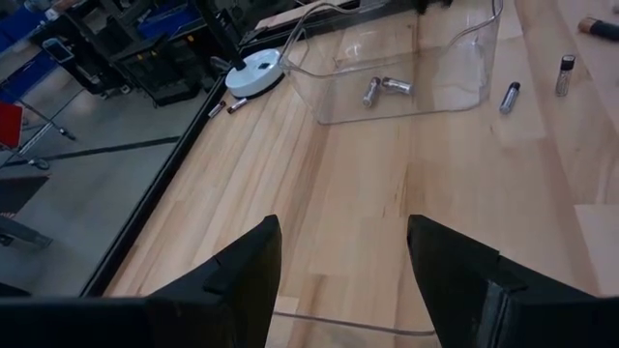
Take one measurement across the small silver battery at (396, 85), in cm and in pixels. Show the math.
Actual size ~ 3.5 cm
Edges: (382, 83), (412, 88)
Apparent size = sqrt((412 - 382)**2 + (88 - 83)**2) = 30 px
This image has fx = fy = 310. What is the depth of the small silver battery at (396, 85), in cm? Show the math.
Distance = focal length * actual size / apparent size = 310 * 3.5 / 30 = 36.2 cm
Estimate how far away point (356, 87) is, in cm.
38.4
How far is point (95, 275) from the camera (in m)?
0.423
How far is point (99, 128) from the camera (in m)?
3.356
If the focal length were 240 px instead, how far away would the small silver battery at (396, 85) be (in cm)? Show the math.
Distance = focal length * actual size / apparent size = 240 * 3.5 / 30 = 28.0 cm
